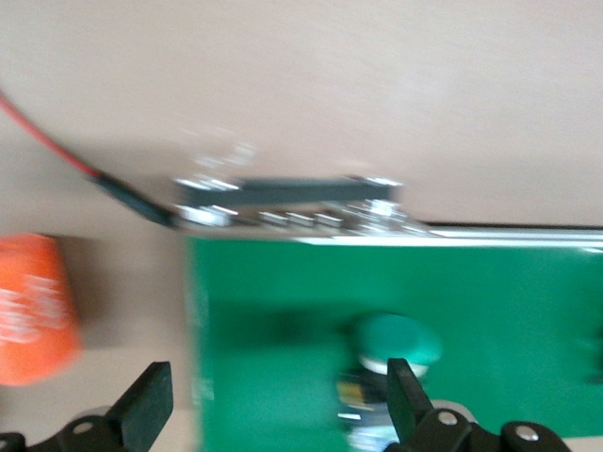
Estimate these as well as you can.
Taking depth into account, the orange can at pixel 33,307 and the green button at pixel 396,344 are 21cm apart.
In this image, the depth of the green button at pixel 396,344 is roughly 21cm.
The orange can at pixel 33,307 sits 21cm from the camera.
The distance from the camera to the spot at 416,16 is 23cm.
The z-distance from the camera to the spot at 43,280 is 22cm.
